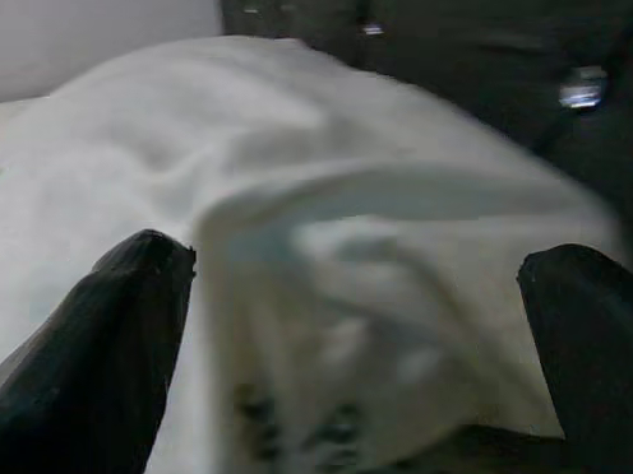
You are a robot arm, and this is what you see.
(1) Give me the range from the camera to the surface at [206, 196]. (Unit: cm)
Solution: ~15.6 centimetres
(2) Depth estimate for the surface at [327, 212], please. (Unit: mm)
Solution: ~157 millimetres
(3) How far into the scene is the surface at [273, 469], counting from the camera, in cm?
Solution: ~16.5 centimetres
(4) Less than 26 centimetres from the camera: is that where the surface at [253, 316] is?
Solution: Yes
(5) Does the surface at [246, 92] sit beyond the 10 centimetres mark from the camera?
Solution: Yes
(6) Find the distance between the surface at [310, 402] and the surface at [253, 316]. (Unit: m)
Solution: ~0.034 metres
